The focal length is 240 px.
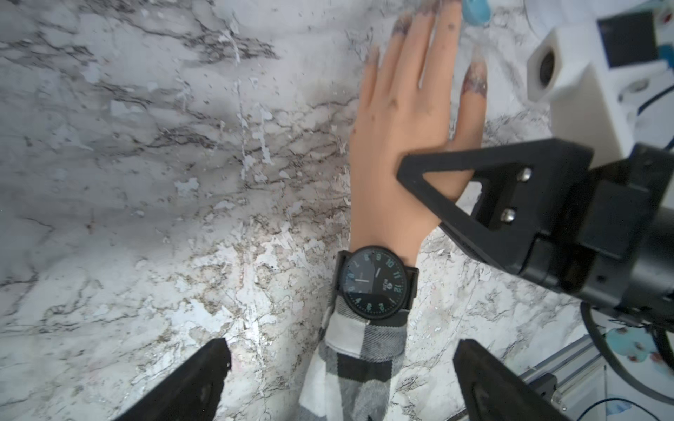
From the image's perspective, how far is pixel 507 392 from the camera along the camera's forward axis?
0.208 feet

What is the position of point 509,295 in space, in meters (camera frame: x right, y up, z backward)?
(0.252, -0.113, -0.350)

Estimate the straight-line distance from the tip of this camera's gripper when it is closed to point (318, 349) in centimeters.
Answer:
7.7

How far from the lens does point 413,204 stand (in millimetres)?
142

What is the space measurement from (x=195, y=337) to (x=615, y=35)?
0.30m

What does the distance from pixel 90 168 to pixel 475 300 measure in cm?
40.4

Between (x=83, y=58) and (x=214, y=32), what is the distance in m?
0.09

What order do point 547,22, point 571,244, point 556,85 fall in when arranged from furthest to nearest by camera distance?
point 547,22
point 556,85
point 571,244

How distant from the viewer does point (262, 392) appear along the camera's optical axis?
0.20 metres

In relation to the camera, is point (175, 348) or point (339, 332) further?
point (175, 348)

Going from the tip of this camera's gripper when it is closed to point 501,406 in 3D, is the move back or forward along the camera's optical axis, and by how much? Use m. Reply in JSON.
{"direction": "back", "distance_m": 0.029}

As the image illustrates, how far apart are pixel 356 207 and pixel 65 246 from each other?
0.19 meters

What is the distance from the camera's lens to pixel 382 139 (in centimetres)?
14.9

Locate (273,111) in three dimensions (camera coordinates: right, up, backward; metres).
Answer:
(-0.057, 0.083, -0.203)

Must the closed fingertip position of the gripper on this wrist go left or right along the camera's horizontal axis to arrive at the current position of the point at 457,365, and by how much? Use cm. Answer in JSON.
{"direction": "right", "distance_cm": 4.5}

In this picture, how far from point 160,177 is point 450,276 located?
0.31m

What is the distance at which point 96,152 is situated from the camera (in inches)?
6.11

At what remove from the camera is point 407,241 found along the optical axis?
14.6cm

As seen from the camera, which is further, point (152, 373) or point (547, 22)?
point (547, 22)

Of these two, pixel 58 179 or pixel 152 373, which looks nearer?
pixel 58 179

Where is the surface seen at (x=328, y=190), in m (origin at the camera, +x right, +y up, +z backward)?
(-0.011, 0.021, -0.225)

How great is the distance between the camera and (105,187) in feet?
0.52

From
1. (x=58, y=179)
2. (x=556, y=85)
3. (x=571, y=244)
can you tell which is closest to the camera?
(x=571, y=244)

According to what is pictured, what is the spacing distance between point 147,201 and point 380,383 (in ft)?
0.64

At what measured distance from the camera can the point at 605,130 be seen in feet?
0.36

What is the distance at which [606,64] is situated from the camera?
0.11 metres

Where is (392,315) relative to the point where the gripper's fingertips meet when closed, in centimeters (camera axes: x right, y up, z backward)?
(3.2, -0.6, -4.7)
